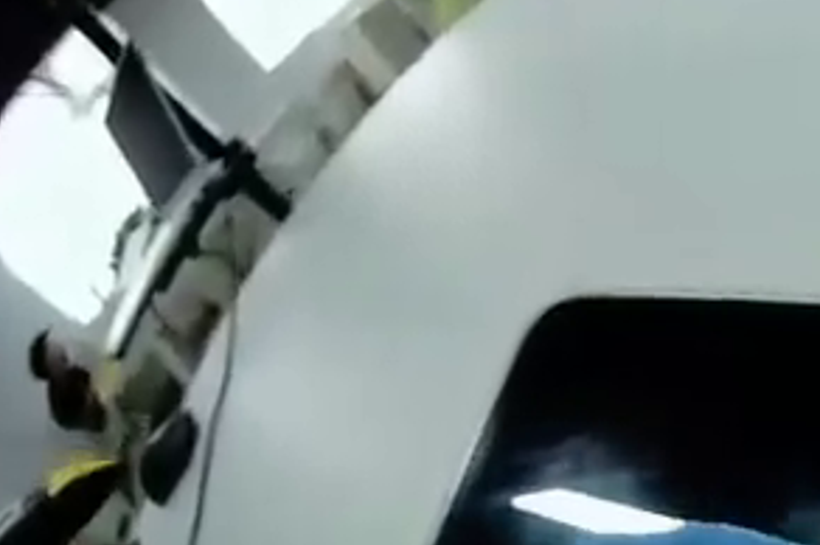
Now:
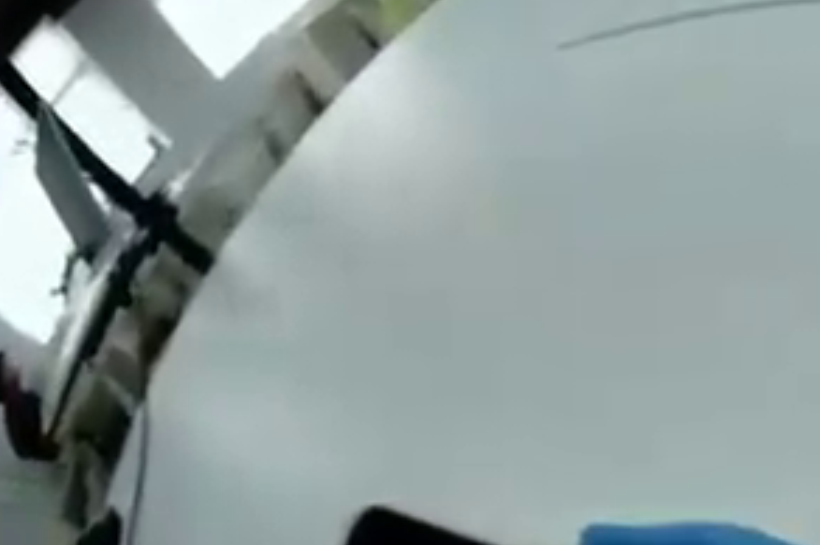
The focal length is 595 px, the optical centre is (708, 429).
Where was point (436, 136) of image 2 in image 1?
[569, 52]
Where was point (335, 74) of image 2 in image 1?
[387, 65]
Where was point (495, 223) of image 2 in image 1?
[661, 95]
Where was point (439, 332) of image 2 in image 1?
[619, 171]
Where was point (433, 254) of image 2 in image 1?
[596, 123]
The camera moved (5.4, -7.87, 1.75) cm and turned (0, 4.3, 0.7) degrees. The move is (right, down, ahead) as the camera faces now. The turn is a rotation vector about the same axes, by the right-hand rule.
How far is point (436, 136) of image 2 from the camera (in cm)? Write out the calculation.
Match in image 1: (569, 52)
Lens distortion: too large to triangulate
Depth by eye ≈ 35.0 cm
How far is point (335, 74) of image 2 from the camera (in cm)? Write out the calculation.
Match in image 1: (387, 65)
Lens distortion: too large to triangulate
Depth by eye ≈ 314.8 cm
